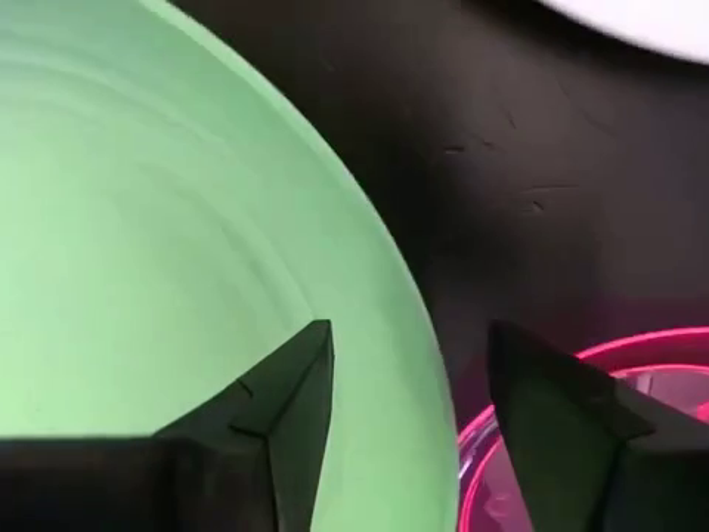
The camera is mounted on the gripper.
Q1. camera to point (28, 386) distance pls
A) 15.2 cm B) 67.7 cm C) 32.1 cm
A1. A

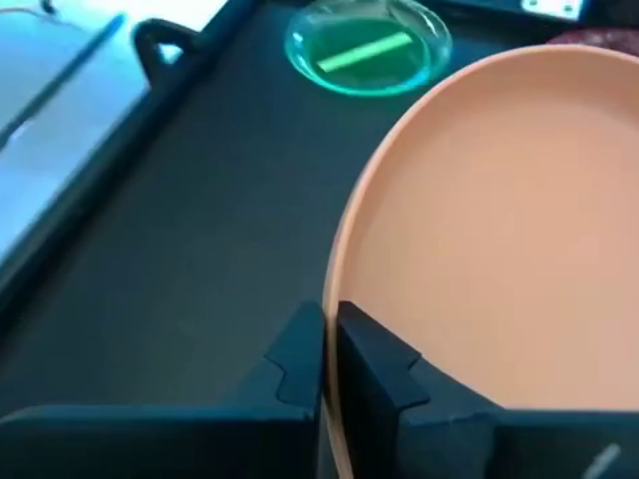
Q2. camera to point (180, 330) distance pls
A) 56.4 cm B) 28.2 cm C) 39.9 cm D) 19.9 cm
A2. B

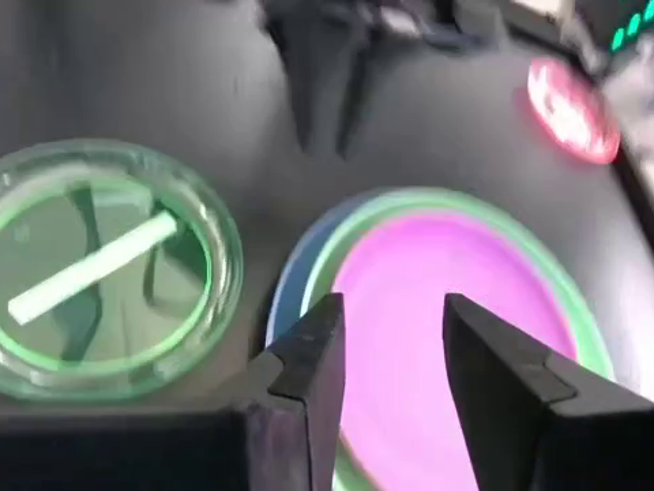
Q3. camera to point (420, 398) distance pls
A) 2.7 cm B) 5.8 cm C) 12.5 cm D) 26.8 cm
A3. D

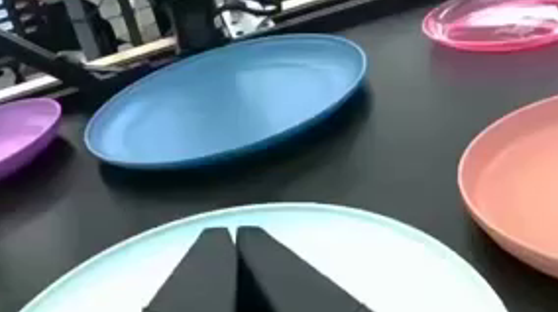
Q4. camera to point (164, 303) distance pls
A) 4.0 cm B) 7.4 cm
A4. B

